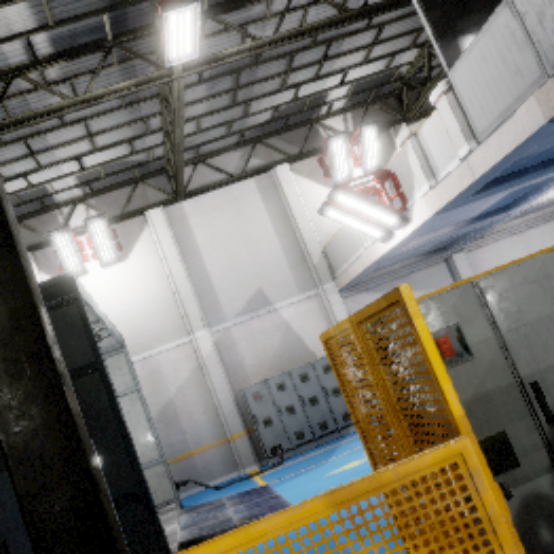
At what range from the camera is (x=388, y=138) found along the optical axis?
842 inches

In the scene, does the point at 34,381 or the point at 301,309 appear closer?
the point at 34,381

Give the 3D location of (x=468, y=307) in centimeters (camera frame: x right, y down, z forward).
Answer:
(127, 21, 466)

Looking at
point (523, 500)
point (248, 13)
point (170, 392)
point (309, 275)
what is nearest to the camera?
point (523, 500)

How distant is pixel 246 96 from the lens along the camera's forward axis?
1770 centimetres

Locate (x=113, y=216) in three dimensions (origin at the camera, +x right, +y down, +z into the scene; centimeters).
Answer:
(-488, -176, 1967)

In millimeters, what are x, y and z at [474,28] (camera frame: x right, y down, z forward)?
(4667, -5932, 16626)

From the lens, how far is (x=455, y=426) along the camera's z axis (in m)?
3.21

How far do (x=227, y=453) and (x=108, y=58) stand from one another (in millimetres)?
10947

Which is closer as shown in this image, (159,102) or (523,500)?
(523,500)

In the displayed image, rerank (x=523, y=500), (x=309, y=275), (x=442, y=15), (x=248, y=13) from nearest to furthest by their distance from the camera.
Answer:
1. (x=523, y=500)
2. (x=248, y=13)
3. (x=442, y=15)
4. (x=309, y=275)

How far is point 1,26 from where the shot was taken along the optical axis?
11117 mm

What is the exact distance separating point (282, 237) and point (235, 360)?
391cm

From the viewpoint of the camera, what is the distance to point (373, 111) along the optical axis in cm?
2156

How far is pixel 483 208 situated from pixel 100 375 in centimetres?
984

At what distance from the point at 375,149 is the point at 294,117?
259 cm

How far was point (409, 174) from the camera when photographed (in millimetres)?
12890

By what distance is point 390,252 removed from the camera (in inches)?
607

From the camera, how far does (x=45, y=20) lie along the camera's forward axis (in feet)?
37.5

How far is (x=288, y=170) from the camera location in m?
20.5

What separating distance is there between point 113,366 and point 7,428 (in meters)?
13.4

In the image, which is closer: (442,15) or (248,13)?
(248,13)

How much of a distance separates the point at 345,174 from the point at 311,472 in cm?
968
